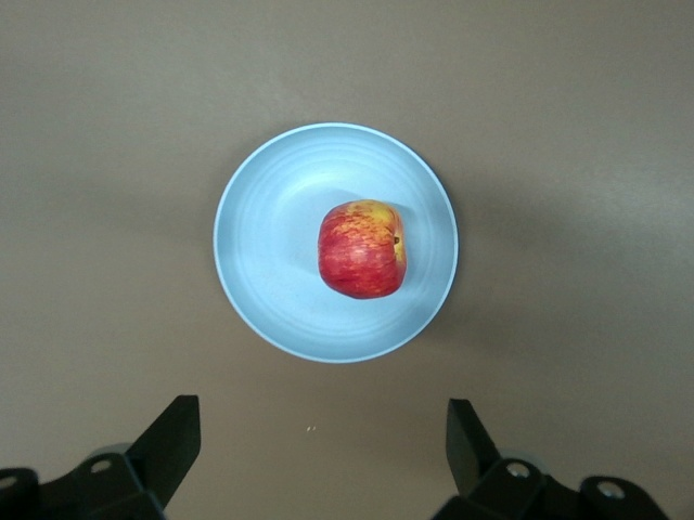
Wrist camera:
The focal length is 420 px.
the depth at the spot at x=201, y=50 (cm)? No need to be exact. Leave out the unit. 34
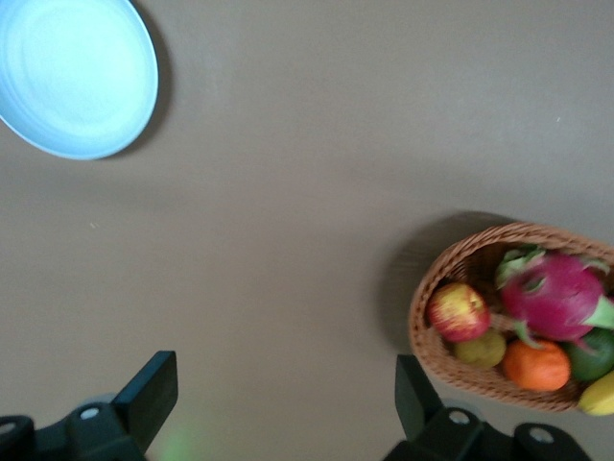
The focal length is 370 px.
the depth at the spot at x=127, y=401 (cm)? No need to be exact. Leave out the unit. 11
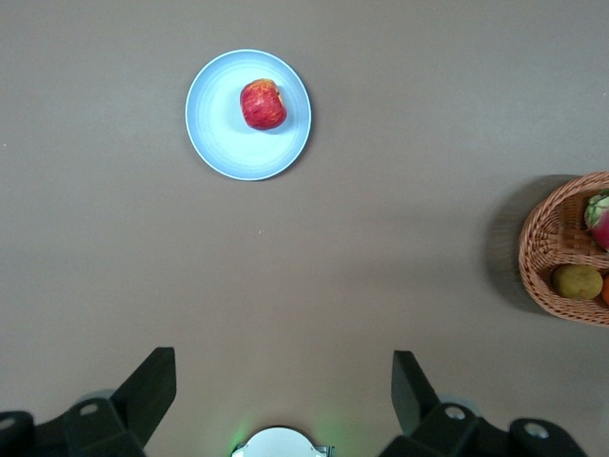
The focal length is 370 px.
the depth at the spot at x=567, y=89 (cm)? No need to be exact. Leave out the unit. 59
